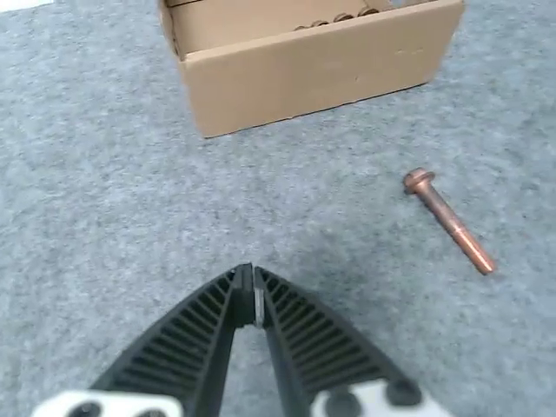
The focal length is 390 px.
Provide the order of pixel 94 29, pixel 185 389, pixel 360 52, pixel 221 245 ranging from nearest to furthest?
pixel 185 389 → pixel 221 245 → pixel 360 52 → pixel 94 29

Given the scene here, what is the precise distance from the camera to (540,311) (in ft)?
0.704

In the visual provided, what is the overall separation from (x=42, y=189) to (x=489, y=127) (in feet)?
1.041

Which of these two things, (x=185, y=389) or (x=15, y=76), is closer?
(x=185, y=389)

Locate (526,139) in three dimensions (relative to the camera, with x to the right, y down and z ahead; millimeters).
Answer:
(178, -49, 280)

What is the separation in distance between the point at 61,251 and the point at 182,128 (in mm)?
119

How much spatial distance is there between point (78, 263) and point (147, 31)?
236 millimetres

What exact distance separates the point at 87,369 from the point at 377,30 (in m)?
0.260

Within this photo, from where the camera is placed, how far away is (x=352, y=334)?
9.2 cm

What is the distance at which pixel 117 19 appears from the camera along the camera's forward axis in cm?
37.6

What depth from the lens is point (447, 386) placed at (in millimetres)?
195

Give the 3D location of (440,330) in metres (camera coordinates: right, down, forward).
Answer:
(0.087, 0.065, 0.210)

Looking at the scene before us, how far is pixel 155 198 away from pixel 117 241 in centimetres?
3.7

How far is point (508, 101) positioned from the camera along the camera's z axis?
11.90 inches

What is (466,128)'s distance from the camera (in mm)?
288

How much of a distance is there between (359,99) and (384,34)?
0.178 feet

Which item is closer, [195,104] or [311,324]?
[311,324]

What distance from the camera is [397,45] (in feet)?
0.881

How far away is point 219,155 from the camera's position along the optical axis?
0.915 ft

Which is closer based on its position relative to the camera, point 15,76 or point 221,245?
point 221,245

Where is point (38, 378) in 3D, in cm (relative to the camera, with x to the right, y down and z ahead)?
(-12.1, 8.6, 20.0)

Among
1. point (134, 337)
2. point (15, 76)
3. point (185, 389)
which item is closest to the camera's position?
point (185, 389)

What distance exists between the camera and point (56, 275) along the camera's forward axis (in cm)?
22.9
